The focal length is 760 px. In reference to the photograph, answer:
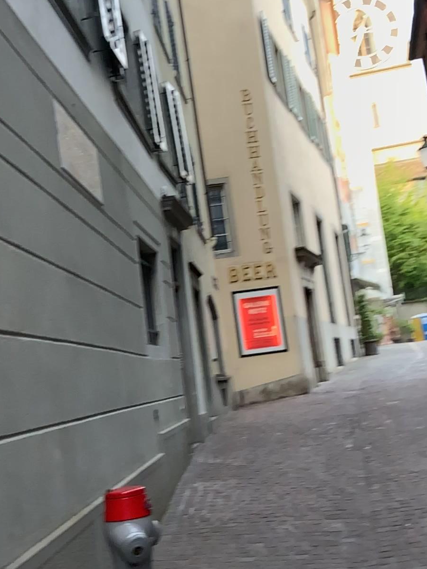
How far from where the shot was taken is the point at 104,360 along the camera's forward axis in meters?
4.84

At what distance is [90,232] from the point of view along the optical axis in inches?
194

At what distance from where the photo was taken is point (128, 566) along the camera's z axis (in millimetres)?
3261

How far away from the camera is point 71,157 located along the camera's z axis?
4781 millimetres

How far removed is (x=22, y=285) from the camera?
341 centimetres

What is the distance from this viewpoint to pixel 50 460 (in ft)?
11.2

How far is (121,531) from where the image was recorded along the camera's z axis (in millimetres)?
3233

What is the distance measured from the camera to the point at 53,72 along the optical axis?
467cm
